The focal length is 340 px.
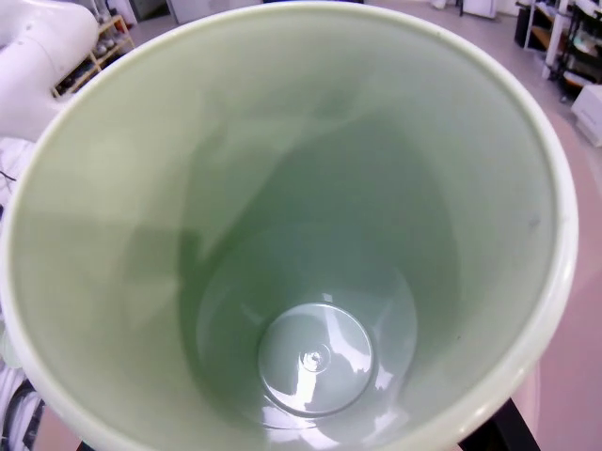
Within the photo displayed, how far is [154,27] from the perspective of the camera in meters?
3.341

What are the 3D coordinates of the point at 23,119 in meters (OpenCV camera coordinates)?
(-0.391, -0.157, 0.337)

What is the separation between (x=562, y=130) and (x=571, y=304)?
0.930 feet

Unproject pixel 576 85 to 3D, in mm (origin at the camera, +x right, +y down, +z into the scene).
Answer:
(1839, -1008, 1633)

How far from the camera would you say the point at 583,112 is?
55.63 inches

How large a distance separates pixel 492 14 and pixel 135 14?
4.378 meters

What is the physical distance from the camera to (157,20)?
353.0 centimetres

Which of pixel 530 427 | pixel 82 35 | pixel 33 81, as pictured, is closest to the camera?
pixel 530 427

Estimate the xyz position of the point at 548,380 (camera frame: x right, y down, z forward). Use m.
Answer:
(0.207, 0.125, 0.218)

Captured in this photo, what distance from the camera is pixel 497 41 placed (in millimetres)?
2191

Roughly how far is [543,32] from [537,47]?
0.182 metres

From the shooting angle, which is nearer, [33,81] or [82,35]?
[33,81]

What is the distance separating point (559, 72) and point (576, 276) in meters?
2.417

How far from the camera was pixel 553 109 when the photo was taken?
64.92 inches

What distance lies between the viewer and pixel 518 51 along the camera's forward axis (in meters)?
2.090

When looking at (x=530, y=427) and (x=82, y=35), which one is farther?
(x=82, y=35)

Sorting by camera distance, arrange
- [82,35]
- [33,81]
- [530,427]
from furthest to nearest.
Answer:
1. [82,35]
2. [33,81]
3. [530,427]

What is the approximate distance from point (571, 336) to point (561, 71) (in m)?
2.448

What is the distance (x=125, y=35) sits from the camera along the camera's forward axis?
2431 mm

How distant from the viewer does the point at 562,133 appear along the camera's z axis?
0.377 metres

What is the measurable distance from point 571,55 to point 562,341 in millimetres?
2440

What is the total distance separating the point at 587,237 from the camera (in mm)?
285
